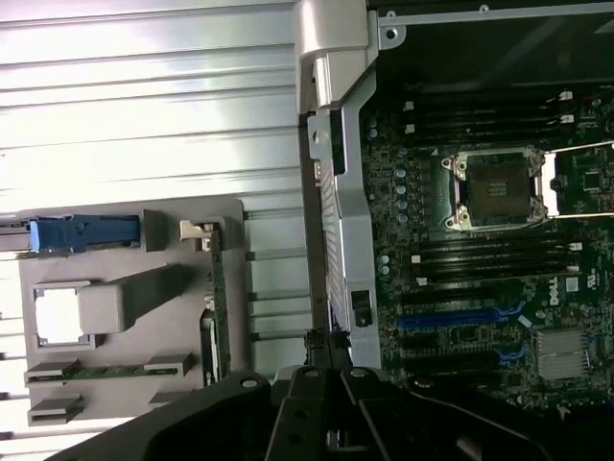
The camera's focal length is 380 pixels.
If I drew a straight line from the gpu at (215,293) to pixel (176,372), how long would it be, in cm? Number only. 11
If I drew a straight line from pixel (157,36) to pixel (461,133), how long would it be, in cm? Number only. 30
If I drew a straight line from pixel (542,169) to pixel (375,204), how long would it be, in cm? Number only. 16
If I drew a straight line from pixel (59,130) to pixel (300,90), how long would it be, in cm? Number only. 26
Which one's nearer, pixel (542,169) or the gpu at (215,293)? gpu at (215,293)
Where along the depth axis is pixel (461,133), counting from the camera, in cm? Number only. 35
